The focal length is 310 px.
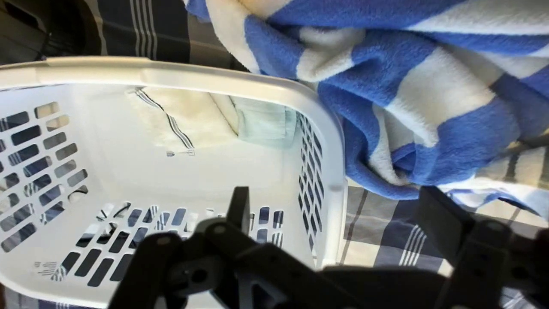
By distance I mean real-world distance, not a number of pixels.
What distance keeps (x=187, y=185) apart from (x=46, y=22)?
386mm

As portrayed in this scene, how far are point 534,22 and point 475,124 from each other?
95mm

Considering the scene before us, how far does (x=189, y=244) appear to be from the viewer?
11.3cm

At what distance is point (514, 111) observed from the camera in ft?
0.948

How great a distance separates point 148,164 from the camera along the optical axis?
0.695 metres

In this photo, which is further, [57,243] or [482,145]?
[57,243]

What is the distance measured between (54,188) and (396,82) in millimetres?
657

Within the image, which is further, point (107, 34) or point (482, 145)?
point (107, 34)

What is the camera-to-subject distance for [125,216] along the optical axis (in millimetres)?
682

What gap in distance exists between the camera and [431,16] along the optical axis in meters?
0.253

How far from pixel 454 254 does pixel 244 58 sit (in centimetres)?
32.5

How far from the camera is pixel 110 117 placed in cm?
65.0

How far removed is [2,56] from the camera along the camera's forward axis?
0.486m

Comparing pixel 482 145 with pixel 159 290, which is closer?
pixel 159 290

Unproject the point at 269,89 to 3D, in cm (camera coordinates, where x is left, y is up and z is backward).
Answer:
(0.8, 7.3, -34.5)

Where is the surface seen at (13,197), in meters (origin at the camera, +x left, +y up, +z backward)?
(0.463, -0.072, -0.553)

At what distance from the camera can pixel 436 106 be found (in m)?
0.305

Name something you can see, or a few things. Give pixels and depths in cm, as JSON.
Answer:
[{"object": "cream towel", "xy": [197, 115], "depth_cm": 59.5}, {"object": "pale cloth", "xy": [264, 120], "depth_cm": 63.2}, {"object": "laundry basket", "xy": [171, 180], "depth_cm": 71.0}, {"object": "blue-and-white towel", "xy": [411, 103], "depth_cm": 30.9}]
